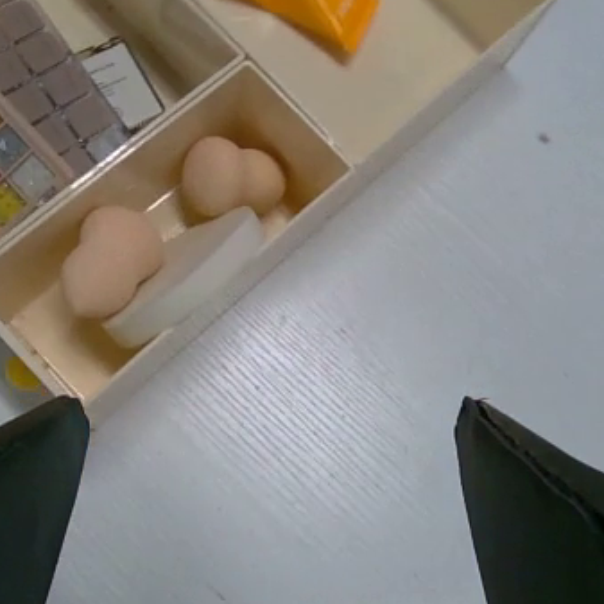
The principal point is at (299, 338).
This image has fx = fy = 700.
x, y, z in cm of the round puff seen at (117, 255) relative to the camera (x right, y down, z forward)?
(-8.0, -3.7, 30.9)
